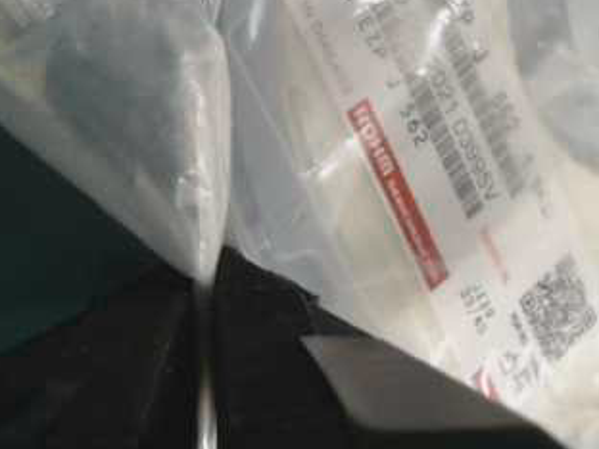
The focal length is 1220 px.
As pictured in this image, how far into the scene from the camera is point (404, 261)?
0.19 meters

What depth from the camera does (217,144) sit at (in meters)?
0.16

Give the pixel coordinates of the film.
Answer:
(148, 110)

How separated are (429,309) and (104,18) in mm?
67

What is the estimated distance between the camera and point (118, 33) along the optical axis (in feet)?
0.53

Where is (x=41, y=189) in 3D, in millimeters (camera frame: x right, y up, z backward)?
(-33, 4, -153)

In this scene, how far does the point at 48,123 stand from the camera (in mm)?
161

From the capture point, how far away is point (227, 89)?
16.7 cm

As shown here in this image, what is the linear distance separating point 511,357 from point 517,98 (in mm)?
41

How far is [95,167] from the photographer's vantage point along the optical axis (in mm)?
162

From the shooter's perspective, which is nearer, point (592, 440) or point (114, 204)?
point (114, 204)

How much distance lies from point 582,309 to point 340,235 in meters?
0.05

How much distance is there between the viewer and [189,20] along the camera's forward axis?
163mm

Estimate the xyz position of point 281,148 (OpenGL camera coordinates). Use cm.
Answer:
(-0.3, 1.1, -17.5)

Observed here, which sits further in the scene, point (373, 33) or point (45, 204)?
point (373, 33)

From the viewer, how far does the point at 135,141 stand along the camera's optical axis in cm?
16.1

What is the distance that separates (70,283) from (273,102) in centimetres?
4.1
